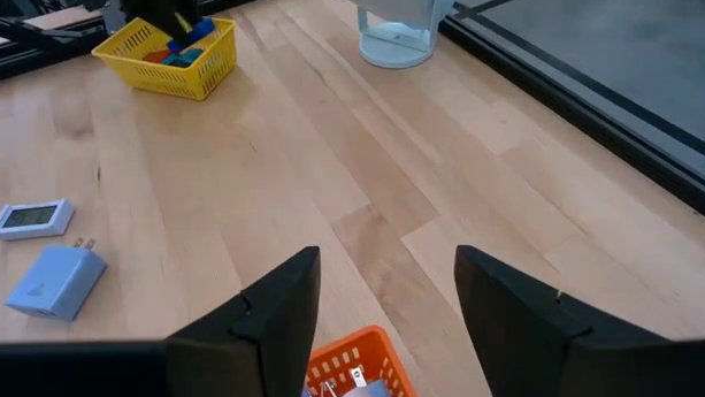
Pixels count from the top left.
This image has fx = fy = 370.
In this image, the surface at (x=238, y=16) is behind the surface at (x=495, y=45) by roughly 15 cm.
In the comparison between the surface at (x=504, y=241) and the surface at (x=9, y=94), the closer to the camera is the surface at (x=504, y=241).
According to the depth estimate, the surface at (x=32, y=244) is 37 cm from the camera.
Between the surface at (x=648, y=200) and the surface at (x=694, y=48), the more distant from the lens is the surface at (x=694, y=48).
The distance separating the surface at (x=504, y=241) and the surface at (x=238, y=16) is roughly 56 cm.
